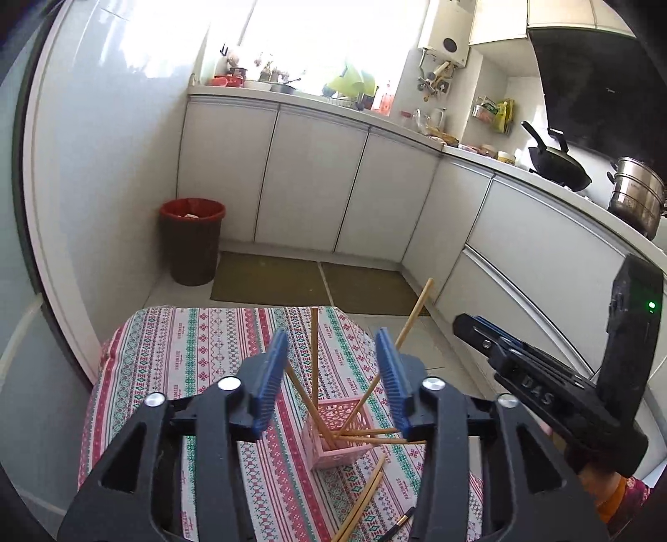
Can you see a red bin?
Yes.

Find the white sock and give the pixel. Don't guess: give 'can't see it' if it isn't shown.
can't see it

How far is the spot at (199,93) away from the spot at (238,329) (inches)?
36.8 inches.

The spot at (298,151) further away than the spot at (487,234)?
Yes.

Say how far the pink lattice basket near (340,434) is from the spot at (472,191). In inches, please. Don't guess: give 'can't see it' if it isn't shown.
39.9 inches.

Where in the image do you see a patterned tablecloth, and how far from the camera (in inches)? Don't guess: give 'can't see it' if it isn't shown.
(188,355), 15.6 inches

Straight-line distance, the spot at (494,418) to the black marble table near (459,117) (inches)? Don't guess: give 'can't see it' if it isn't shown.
can't see it

